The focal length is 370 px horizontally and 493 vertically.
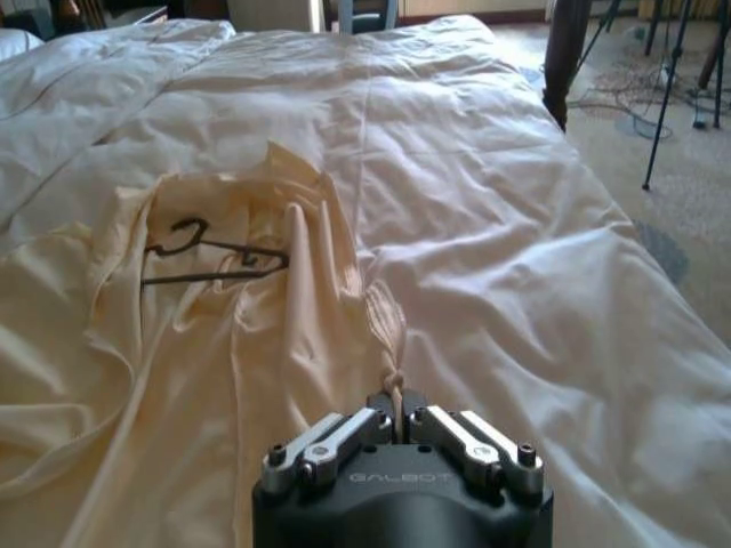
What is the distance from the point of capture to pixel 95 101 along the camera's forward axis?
0.909m

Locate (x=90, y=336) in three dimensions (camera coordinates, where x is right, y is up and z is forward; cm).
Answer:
(-34.7, -5.0, 45.8)

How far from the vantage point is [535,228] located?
0.535m

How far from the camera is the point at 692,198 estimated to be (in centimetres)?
166.1

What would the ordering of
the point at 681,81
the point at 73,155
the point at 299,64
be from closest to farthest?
the point at 73,155, the point at 299,64, the point at 681,81

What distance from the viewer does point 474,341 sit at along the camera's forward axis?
1.322 ft

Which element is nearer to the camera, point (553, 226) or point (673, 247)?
point (553, 226)

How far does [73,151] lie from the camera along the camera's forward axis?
787 mm

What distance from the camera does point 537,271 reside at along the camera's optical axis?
46.6cm

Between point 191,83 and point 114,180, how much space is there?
0.471m

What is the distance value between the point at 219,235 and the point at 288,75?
0.621 metres

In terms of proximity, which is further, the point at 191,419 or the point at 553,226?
the point at 553,226

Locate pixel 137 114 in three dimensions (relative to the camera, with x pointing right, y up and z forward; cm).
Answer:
(-58.3, 31.6, 92.3)

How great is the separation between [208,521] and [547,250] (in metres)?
0.454

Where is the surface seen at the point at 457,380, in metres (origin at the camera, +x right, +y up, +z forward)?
(0.089, -0.075, 0.375)

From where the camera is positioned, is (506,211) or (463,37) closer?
(506,211)

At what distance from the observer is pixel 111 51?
3.721ft

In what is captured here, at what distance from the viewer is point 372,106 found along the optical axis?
0.861 metres

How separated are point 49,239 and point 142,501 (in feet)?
1.318

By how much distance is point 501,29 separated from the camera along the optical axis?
3.790 meters

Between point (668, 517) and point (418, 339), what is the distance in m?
0.234

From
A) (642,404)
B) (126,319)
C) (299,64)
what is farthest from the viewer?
(299,64)

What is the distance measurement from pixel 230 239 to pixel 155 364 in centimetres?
20.7
